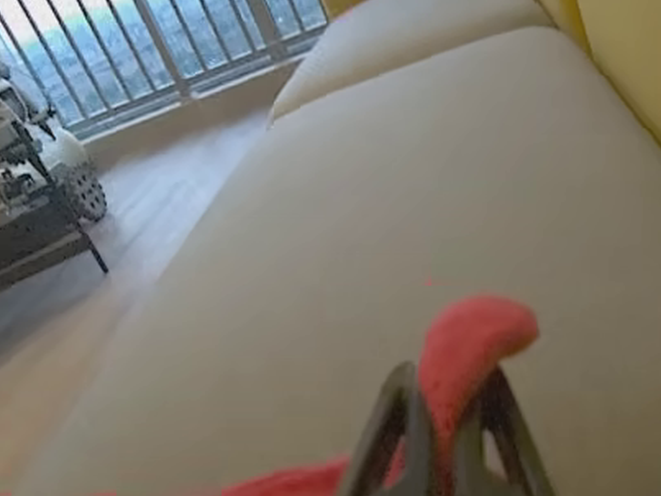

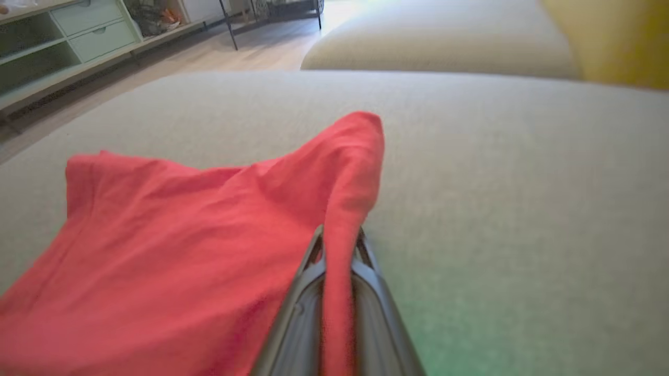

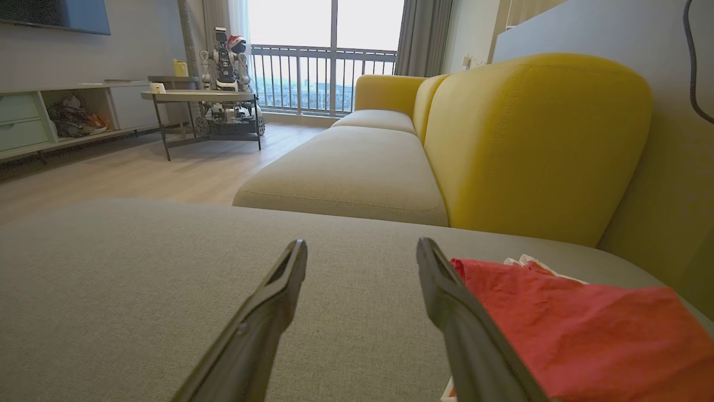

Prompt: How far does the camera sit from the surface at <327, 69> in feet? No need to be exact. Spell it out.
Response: Twelve feet.

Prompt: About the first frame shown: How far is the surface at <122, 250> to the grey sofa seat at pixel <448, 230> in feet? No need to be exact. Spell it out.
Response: Six feet.

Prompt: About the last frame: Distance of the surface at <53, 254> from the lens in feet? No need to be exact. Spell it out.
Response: One foot.

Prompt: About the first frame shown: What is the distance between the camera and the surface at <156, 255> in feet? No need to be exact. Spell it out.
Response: Seven feet.

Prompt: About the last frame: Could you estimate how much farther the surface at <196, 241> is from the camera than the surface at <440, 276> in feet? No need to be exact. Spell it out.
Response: One foot.

